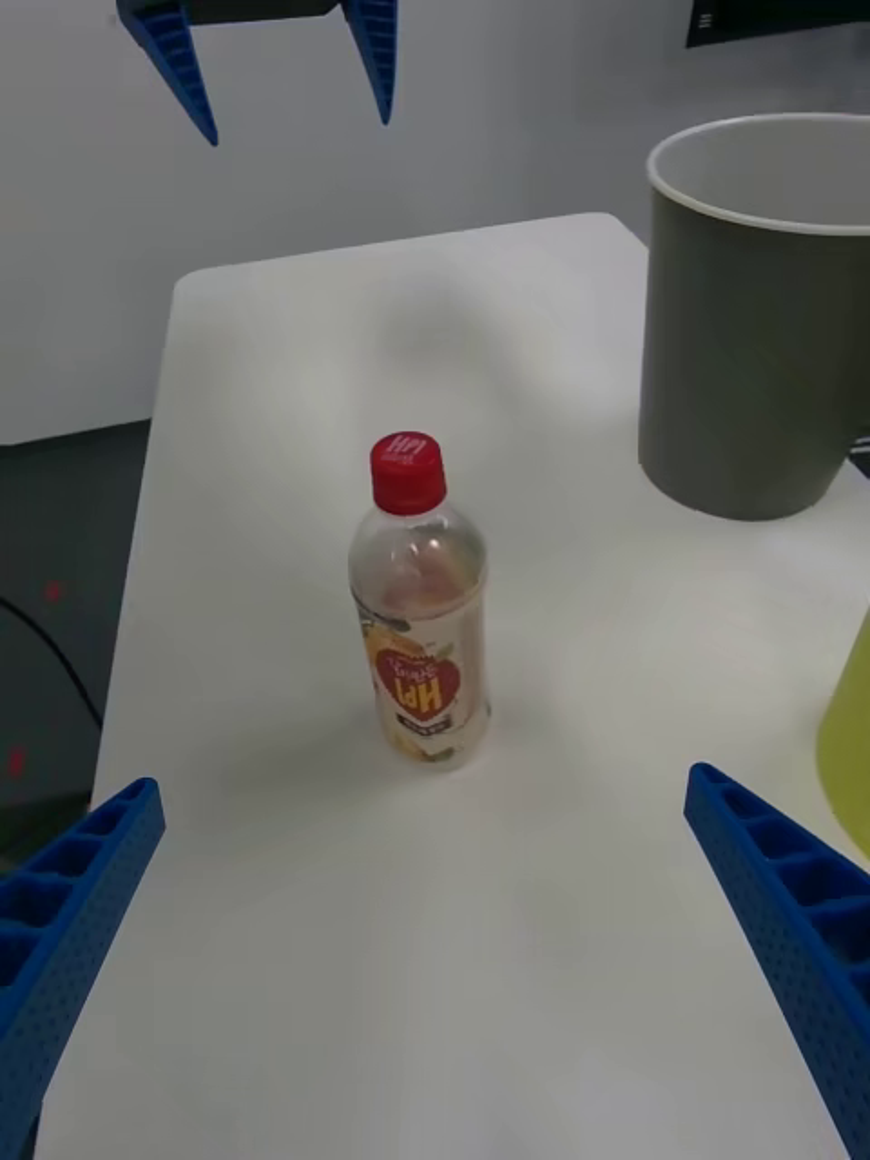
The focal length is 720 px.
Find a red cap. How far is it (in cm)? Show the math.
Location: (403, 473)
Edge pixels: (404, 432), (411, 513)
Apparent size = √((411 - 404)² + (513 - 432)²) = 81 px
Actual size ≈ 3.5 cm
Depth = focal length · actual size / apparent size = 720 · 3.5 / 81 = 31.1 cm
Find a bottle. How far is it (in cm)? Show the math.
Location: (417, 582)
Edge pixels: (357, 601), (482, 598)
Apparent size = √((482 - 357)² + (601 - 598)²) = 125 px
Actual size ≈ 5.8 cm
Depth = focal length · actual size / apparent size = 720 · 5.8 / 125 = 33.4 cm
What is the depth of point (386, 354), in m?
0.766
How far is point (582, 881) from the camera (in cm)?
37.5
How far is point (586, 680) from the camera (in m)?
0.462
